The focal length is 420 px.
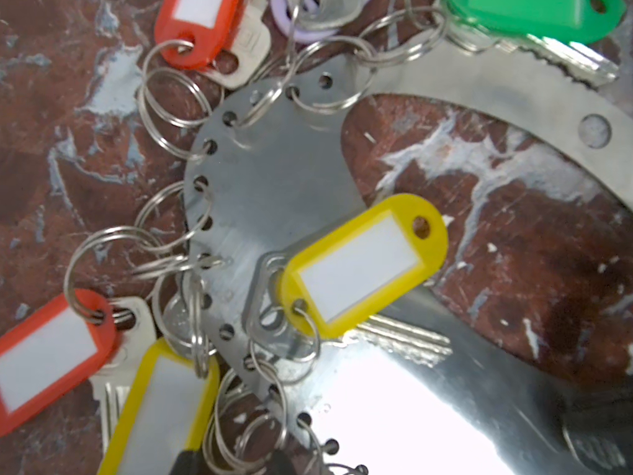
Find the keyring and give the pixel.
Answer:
(282, 190)

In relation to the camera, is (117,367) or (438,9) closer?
(117,367)

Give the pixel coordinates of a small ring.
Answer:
(244, 448)

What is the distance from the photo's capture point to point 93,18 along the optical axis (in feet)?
0.36

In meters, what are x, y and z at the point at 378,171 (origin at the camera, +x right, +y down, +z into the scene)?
(0.016, -0.017, 0.123)

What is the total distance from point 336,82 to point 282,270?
0.05m

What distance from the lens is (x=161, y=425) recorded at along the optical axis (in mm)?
100

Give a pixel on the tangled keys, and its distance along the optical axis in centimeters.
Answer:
[360,266], 11.2 centimeters

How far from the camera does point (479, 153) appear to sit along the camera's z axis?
0.13 metres

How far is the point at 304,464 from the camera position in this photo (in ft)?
0.38

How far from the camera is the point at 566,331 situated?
0.424 feet

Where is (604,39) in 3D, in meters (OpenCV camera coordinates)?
(0.078, -0.052, 0.136)

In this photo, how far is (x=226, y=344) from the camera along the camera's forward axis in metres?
0.11

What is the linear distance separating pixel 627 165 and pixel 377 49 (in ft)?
0.24

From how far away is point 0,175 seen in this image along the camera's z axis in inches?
4.08

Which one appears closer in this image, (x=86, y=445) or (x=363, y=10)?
(x=86, y=445)

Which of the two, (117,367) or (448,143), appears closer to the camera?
(117,367)

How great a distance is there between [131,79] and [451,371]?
0.12 metres

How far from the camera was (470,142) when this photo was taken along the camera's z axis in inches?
5.03

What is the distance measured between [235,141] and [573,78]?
95mm
